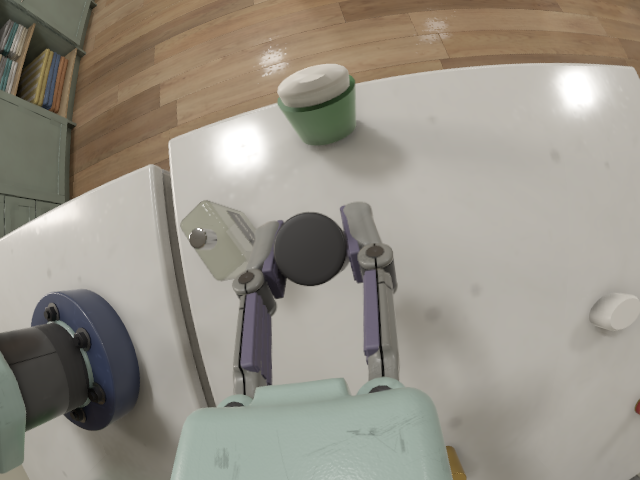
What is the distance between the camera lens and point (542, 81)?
0.805ft

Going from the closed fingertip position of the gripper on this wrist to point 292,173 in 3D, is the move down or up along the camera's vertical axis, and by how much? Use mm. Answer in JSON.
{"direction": "up", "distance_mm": 62}

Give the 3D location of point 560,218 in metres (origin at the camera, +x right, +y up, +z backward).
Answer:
(0.228, 0.020, -0.240)

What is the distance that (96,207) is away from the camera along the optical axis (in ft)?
1.018

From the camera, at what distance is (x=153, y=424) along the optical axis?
0.290 m

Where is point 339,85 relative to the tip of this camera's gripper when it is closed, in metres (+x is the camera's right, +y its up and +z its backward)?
(0.014, 0.102, -0.057)

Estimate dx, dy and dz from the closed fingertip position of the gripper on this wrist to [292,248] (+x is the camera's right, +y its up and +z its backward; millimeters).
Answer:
(-8, 0, 16)

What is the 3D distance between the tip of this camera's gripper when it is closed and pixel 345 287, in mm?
144

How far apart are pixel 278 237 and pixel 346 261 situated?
0.095 feet

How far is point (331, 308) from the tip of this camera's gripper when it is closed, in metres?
0.150

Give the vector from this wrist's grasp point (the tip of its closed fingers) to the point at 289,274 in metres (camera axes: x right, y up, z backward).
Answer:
(-0.009, -0.010, 0.016)

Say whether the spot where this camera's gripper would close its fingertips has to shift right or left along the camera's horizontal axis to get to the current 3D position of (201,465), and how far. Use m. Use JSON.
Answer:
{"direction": "left", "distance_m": 0.020}

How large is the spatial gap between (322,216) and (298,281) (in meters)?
0.025

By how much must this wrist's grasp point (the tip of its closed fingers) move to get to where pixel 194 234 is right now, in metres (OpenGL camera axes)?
(-0.078, 0.006, -0.061)

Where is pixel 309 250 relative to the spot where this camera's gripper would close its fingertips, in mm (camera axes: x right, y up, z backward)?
(-2, -1, 16)

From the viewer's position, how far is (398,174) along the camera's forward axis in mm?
264

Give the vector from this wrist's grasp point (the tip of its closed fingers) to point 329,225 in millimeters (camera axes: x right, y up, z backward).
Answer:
(5, 8, 17)

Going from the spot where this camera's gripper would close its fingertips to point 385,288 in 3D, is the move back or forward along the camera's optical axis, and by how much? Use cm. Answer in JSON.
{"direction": "back", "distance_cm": 4.0}

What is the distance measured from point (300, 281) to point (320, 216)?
24 mm

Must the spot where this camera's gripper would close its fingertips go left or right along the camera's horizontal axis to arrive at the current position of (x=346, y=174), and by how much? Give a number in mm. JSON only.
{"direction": "right", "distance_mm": 25}
